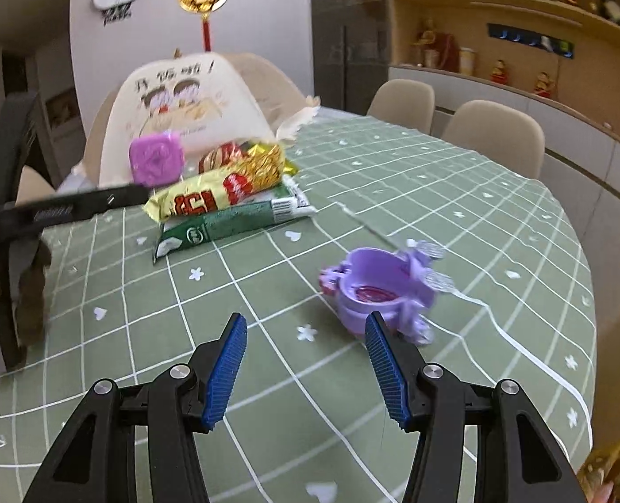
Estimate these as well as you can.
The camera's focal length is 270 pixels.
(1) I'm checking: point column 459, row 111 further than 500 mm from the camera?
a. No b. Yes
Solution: b.
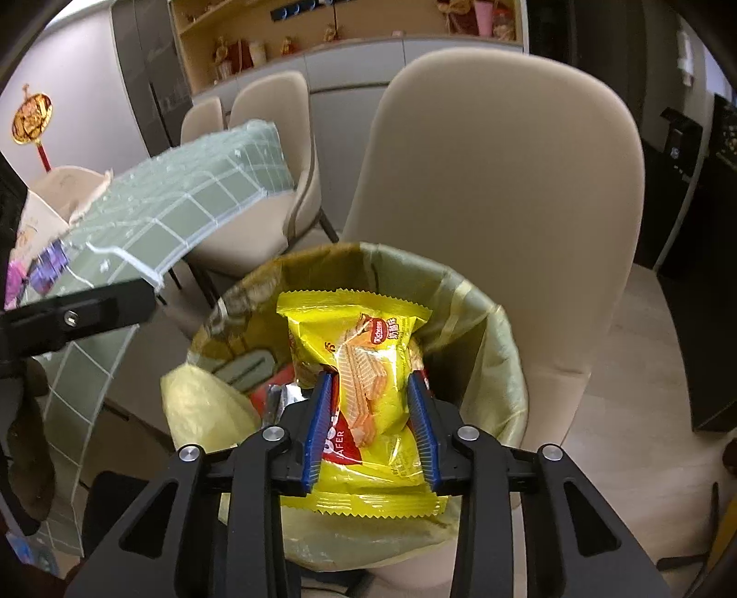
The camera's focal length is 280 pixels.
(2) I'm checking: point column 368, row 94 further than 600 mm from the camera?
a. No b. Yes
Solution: b.
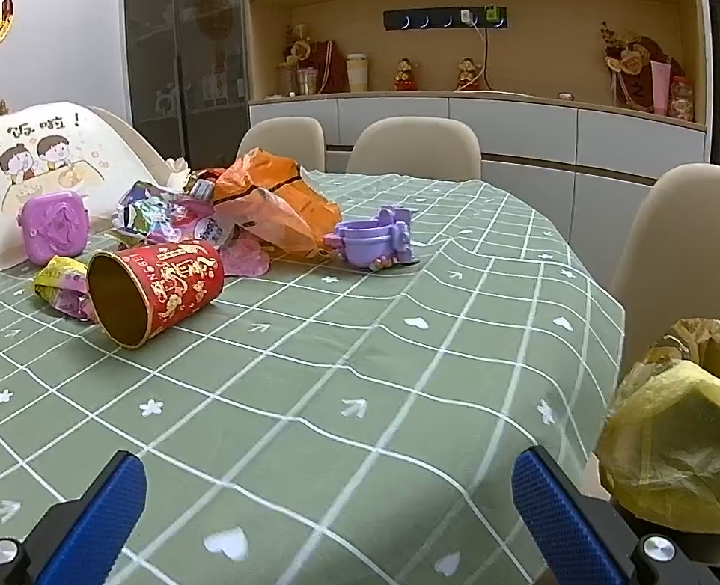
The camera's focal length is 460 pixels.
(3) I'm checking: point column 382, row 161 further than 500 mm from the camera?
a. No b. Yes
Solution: b.
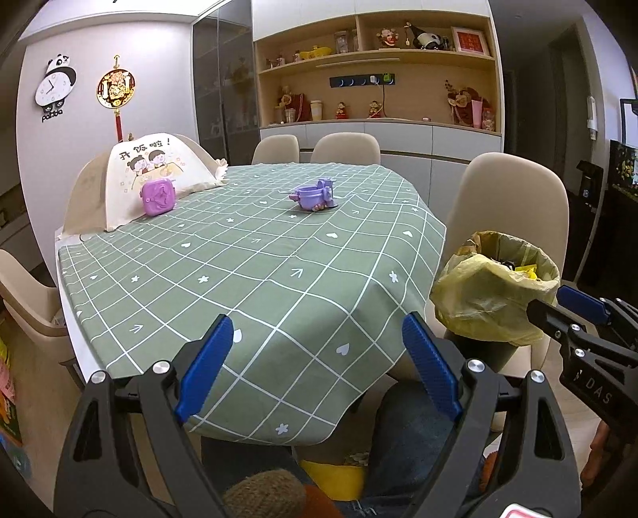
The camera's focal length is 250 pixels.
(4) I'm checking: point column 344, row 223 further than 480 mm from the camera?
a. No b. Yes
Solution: a.
